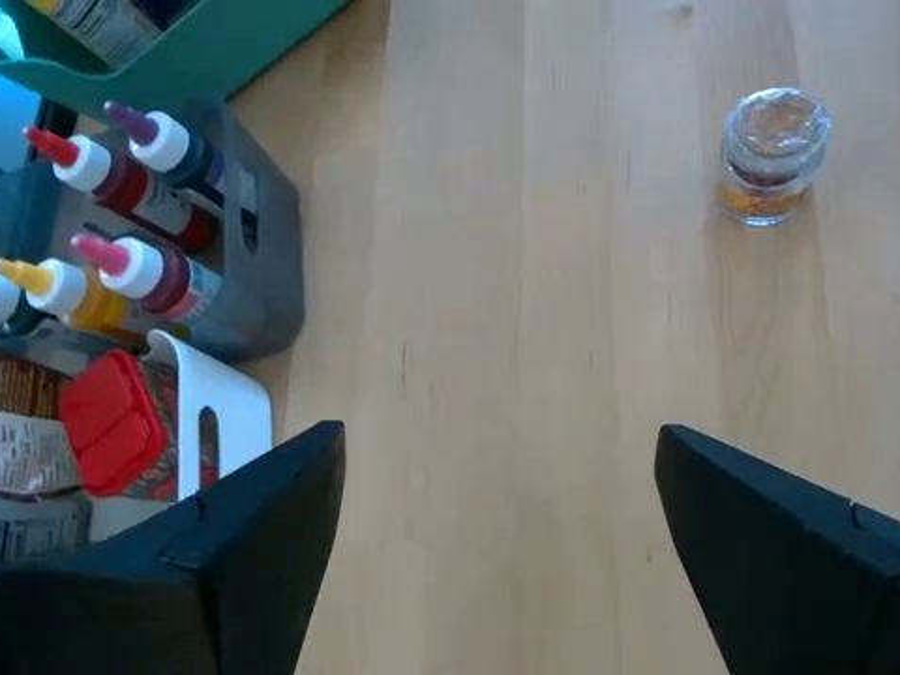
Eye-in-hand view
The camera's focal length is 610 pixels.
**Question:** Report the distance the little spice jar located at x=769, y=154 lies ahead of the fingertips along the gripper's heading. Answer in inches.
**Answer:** 6.3 inches ahead.

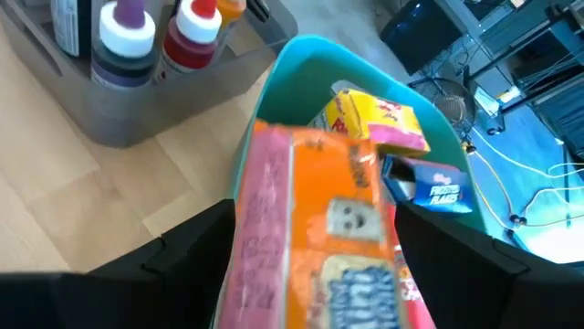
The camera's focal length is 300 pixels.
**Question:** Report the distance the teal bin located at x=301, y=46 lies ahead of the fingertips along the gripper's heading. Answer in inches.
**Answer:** 5.1 inches ahead.

